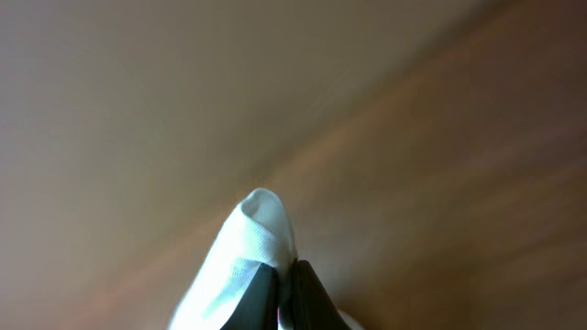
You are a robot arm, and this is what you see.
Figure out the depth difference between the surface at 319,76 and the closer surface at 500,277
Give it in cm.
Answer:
It's 6.4cm deeper.
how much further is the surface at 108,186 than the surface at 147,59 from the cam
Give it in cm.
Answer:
Roughly 9.8cm.
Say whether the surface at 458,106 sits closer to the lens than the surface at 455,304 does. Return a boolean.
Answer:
False
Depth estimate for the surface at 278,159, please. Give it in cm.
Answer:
34.2cm, roughly.
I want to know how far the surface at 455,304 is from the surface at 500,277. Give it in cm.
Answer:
About 3.5cm.
